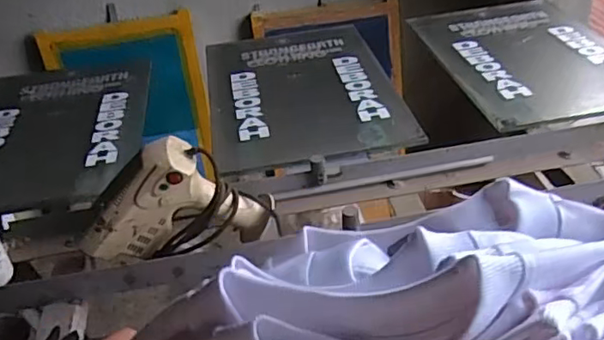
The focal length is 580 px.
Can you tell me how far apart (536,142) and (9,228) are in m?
0.954

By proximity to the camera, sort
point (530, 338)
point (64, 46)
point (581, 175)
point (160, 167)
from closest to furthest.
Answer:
point (530, 338)
point (160, 167)
point (581, 175)
point (64, 46)

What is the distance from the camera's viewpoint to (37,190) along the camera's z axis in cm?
114.4

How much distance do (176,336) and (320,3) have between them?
218.5cm

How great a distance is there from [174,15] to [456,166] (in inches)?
63.27

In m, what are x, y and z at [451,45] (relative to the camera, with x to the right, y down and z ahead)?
(0.391, -0.323, 1.521)

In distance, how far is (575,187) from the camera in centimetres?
98.8

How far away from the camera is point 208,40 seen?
2380mm

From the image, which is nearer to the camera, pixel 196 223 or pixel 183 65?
pixel 196 223

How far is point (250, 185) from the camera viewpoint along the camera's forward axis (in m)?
1.004

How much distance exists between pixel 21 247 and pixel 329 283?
81.1 centimetres

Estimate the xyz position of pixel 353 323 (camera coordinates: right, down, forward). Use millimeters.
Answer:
(27, 82, 313)

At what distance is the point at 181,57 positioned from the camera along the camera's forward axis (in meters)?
2.356

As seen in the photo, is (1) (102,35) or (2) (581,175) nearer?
(2) (581,175)

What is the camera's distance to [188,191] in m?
0.866

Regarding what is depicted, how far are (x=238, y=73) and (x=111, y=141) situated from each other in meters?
0.370

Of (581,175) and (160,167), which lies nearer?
(160,167)

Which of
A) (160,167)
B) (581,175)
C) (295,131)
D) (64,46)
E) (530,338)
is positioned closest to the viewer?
(530,338)

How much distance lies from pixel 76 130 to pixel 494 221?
116.4 cm

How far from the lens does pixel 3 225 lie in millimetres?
1014

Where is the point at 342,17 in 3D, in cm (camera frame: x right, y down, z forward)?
(16.2, -60.4, 231.2)

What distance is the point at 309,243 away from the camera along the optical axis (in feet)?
1.335

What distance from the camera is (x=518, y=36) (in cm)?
151.6
